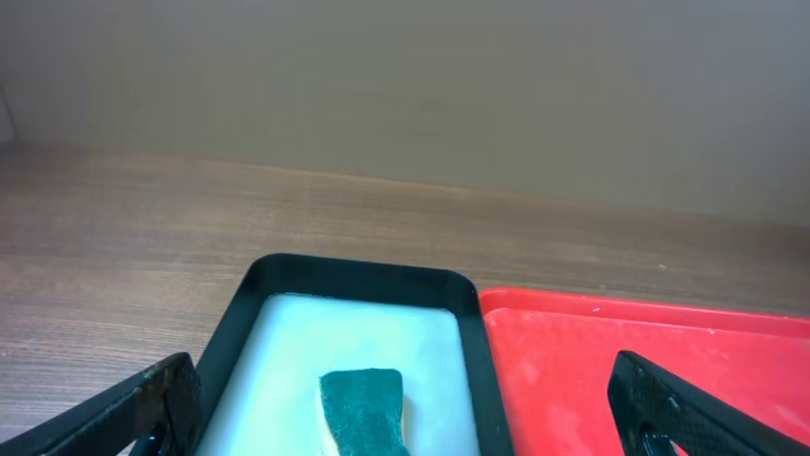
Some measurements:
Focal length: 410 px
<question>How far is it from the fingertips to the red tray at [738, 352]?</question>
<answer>I'd put it at 0.420 m.</answer>
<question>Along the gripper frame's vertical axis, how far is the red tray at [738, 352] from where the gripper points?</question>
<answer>For the arm to point straight at the red tray at [738, 352], its up/down shift in the gripper's frame is 0.193 m down.</answer>
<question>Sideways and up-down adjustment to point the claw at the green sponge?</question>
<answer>0.028 m to the left and 0.132 m down, roughly.</answer>
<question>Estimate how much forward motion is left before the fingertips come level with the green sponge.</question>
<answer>About 0.106 m along the axis.</answer>
